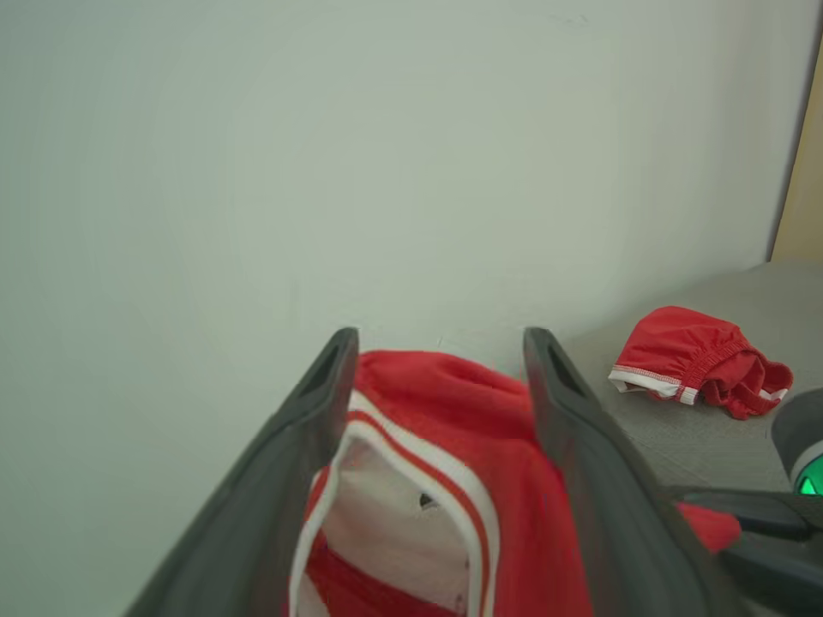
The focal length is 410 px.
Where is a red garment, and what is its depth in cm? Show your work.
Position in the image: (687, 356)
Opposite edges: (627, 343), (791, 382)
Apparent size = sqrt((791 - 627)^2 + (382 - 343)^2) = 169 px
Real size ≈ 19.8 cm
Distance from the camera = focal length * real size / apparent size = 410 * 19.8 / 169 = 48.0 cm
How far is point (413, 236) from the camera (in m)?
0.614
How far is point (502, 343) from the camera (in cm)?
78.6
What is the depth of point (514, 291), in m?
0.764
